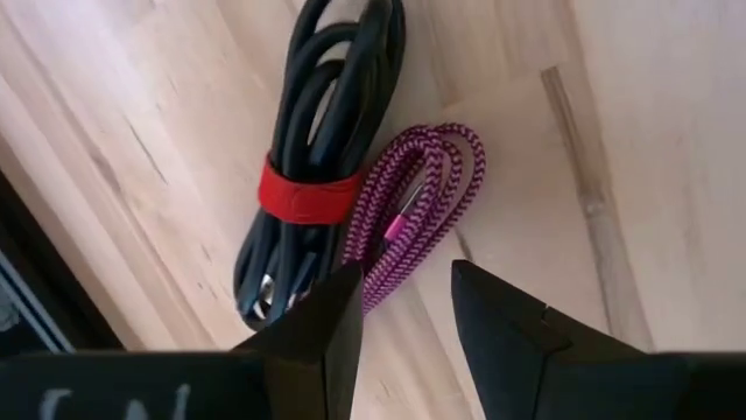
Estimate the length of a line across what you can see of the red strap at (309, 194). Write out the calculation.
True size ≈ 2.9 cm
Opposite edges: (259, 187), (355, 202)
Apparent size = √((355 - 259)² + (202 - 187)²) = 97 px
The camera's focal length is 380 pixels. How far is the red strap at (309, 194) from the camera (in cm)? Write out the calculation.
Distance from the camera = focal length · true size / apparent size = 380 · 2.9 / 97 = 11.4 cm
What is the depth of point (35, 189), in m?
0.18
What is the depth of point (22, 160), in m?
0.18
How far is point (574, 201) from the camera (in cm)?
11.3
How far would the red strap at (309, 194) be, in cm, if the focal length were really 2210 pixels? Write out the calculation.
Distance from the camera = focal length · true size / apparent size = 2210 · 2.9 / 97 = 66.1 cm
